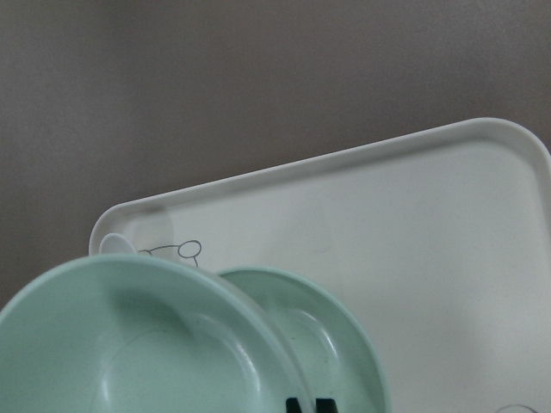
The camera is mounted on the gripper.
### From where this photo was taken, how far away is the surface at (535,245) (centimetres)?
Roughly 21.4 centimetres

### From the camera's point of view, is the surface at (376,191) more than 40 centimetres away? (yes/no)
No

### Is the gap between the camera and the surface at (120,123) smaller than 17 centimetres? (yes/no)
No

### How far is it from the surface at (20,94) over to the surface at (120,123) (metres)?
Roughly 0.114 metres

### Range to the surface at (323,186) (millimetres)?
Roughly 253 millimetres

